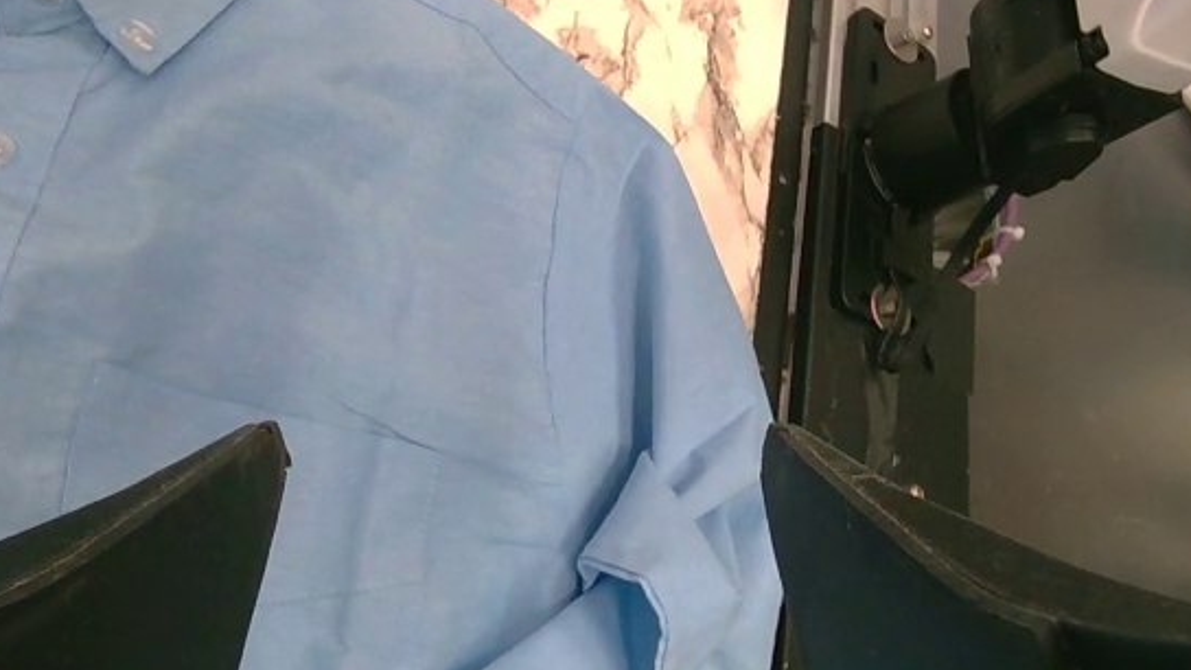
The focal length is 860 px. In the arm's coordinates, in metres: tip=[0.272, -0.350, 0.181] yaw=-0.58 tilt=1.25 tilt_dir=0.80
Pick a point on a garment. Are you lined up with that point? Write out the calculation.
Garment: pixel (206, 163)
Spot straight below the gripper: (306, 524)
Error right in the image ≈ -0.044 m
Error up in the image ≈ 0.113 m
Image right, in the arm's axes = (cos(yaw), sin(yaw)) = (cos(-0.58), sin(-0.58)) = (0.836, -0.548)
Image up, in the arm's axes = (-sin(yaw), cos(yaw)) = (0.548, 0.836)
Move = error right × image right + error up × image up = -0.044 × (0.836, -0.548) + 0.113 × (0.548, 0.836) = (0.025, 0.119) m
Target = tip + move = (0.272, -0.350) + (0.025, 0.119) = (0.297, -0.231) m
Distance to move = √(0.025² + 0.119²) = 0.122 m
Lined up (within 0.02 m)? 0.122 ≥ 0.02, so no
